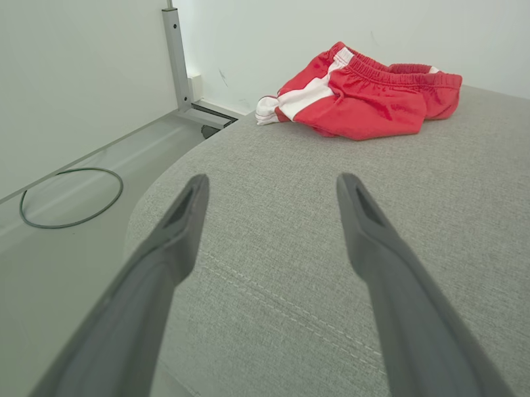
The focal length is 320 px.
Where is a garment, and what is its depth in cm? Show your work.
Pixel: (360, 99)
Endpoints: (288, 81), (455, 109)
Size in pixels = sqrt((455 - 288)^2 + (109 - 81)^2) = 169 px
True size ≈ 20.3 cm
Distance = focal length * true size / size in pixels = 320 * 20.3 / 169 = 38.4 cm
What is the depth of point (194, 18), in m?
0.965
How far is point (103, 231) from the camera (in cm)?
71.9
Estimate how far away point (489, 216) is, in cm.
25.3
